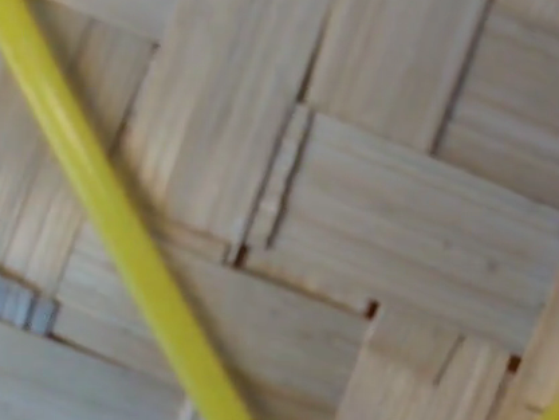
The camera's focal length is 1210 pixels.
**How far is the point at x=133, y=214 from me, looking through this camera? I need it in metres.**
0.123 m

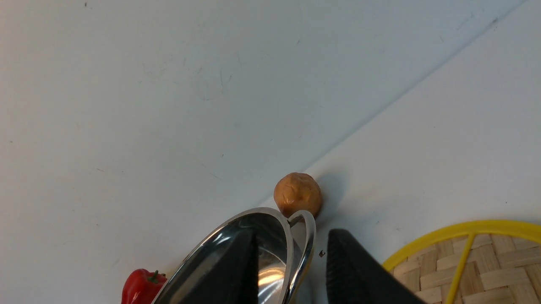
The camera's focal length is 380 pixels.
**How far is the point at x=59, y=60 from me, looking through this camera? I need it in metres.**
0.559 m

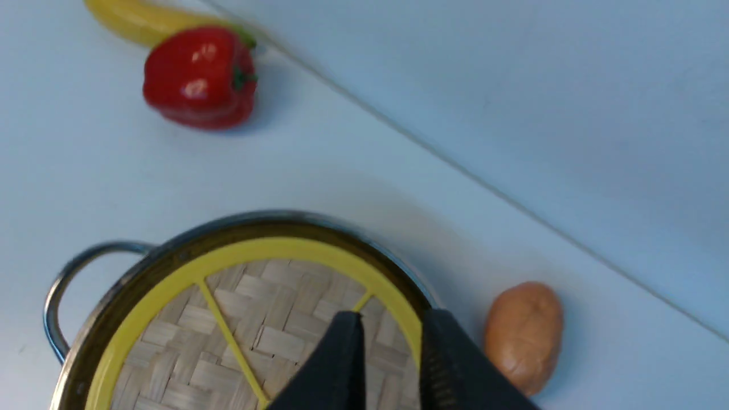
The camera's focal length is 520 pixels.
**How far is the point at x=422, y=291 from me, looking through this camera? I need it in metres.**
0.360 m

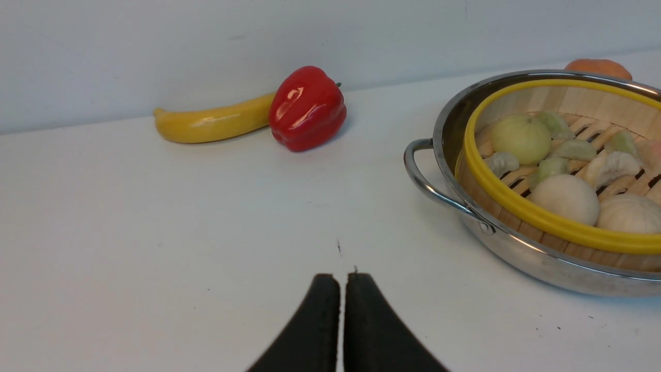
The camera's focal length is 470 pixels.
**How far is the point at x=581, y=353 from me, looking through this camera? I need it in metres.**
0.344 m

